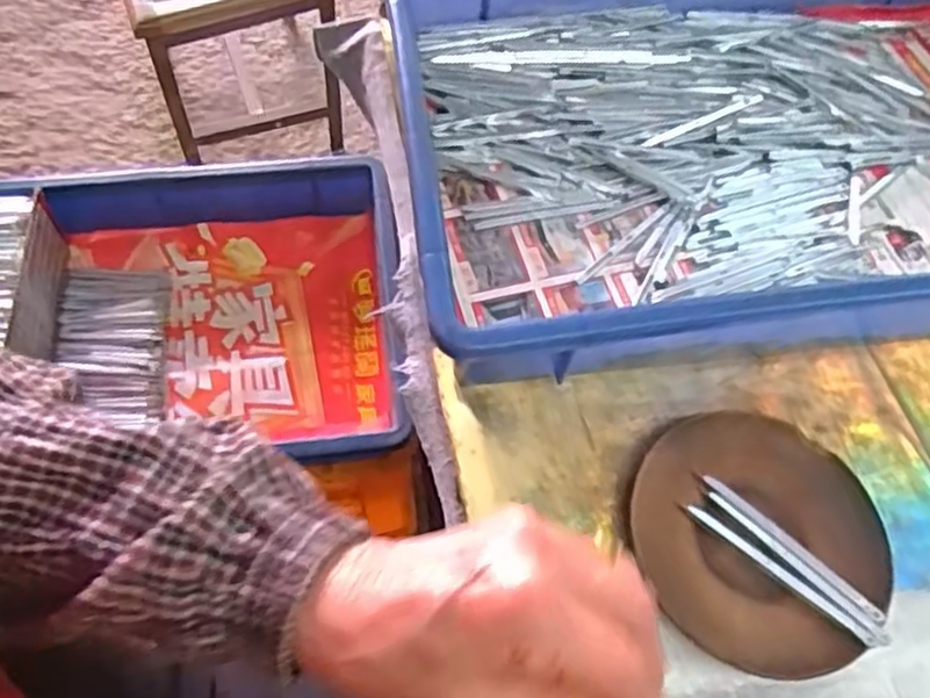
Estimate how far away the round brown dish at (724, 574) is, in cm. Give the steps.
Opposite edges: (624, 545), (889, 545)
Real size ≈ 12.3 cm
Size in pixels = 889 − 624 = 265 px
Focal length ≈ 810 px
Depth = focal length × real size ÷ size in pixels = 810 × 12.3 ÷ 265 = 37.6 cm
